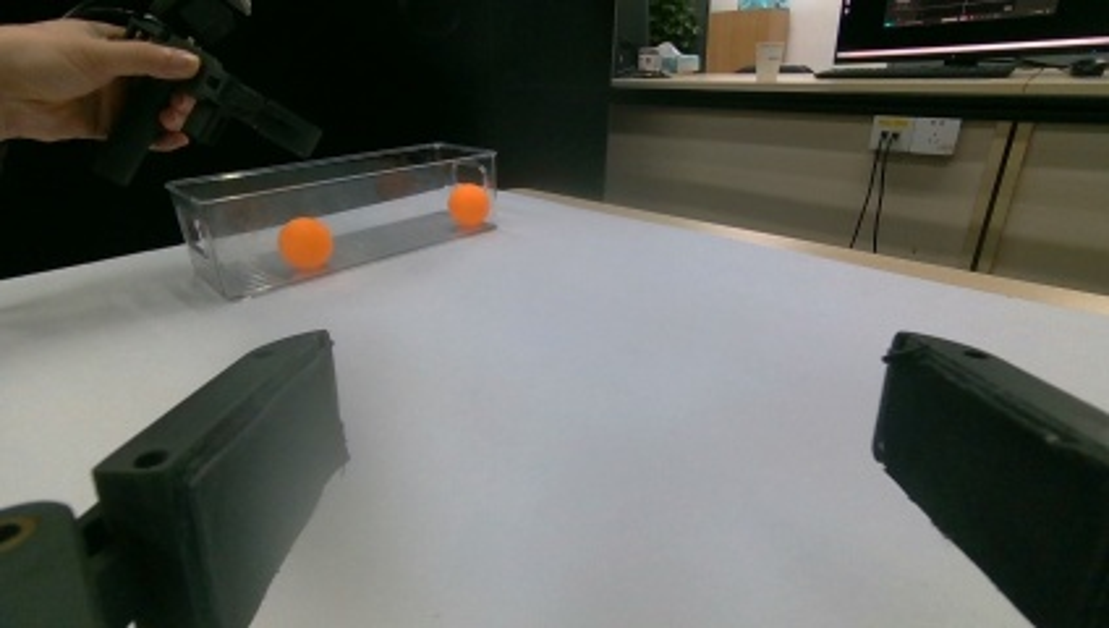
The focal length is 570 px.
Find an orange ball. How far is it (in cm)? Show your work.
Location: (307, 242)
Edges: (278, 243), (333, 243)
Size in the image = 333 - 278 = 55 px
Real size ≈ 3.9 cm
Depth = focal length × real size / size in the image = 570 × 3.9 / 55 = 40.4 cm
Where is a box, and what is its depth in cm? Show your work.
Location: (351, 208)
Edges: (187, 242), (492, 197)
Size in the image = √((492 - 187)² + (242 - 197)²) = 308 px
Real size ≈ 24.6 cm
Depth = focal length × real size / size in the image = 570 × 24.6 / 308 = 45.5 cm
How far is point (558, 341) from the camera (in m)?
0.33
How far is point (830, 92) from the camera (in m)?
1.40
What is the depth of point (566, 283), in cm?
41.4
